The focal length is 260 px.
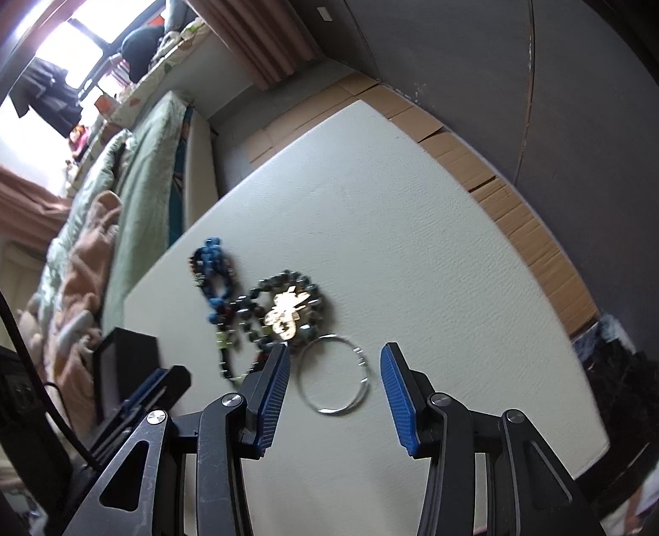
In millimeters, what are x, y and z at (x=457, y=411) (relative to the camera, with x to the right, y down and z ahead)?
(42, 47, 69)

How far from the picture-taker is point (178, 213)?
63.0cm

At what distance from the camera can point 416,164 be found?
17.9cm

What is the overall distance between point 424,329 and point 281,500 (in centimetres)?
16.2

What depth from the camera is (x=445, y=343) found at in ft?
0.436

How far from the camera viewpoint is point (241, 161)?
44.10 inches

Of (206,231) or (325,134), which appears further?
(206,231)

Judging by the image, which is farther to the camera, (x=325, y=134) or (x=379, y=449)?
(x=325, y=134)

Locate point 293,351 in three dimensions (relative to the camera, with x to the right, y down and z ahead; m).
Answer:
(-0.025, 0.057, 0.174)

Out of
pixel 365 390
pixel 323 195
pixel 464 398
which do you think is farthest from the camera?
pixel 323 195

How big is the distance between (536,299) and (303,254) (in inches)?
6.39

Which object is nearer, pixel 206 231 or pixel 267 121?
pixel 206 231

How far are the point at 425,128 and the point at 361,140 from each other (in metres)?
0.697

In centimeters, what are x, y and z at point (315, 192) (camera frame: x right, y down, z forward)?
(-1.2, -6.4, 21.4)

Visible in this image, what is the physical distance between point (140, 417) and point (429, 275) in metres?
0.192

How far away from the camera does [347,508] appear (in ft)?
0.377

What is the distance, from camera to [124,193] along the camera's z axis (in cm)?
55.3

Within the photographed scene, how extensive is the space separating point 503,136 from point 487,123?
62 millimetres

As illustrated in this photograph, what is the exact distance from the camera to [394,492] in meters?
0.109

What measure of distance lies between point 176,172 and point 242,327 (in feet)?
2.582

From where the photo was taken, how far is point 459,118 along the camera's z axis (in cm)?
61.1

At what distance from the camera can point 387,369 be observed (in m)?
0.105

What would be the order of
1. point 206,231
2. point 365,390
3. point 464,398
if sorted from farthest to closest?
1. point 206,231
2. point 365,390
3. point 464,398
